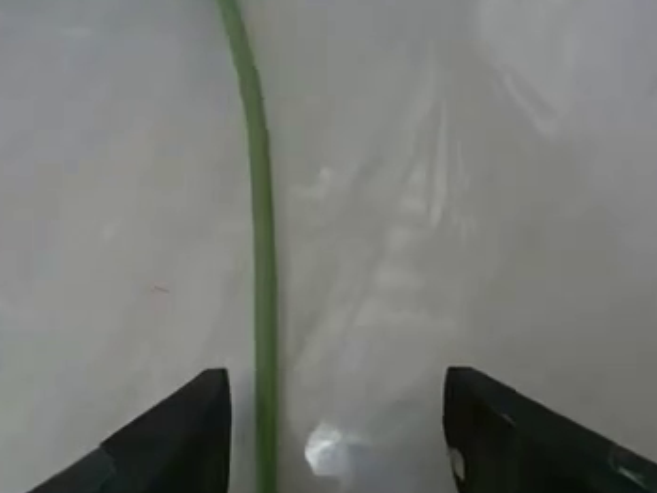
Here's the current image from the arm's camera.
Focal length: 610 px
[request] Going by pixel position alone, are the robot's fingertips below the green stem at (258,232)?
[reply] yes
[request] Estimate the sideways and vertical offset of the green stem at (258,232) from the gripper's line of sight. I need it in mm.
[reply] left: 15 millimeters and up: 23 millimeters
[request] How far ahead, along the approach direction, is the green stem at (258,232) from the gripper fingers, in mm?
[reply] around 32 millimeters
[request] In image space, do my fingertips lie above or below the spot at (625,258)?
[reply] below
